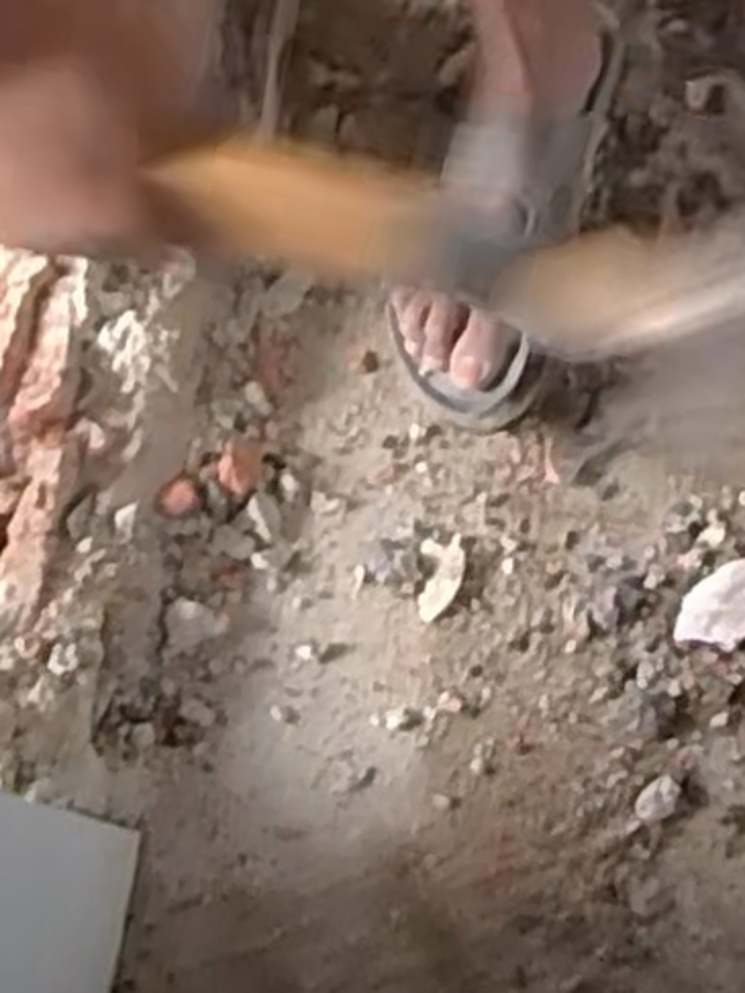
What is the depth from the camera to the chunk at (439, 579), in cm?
75.7
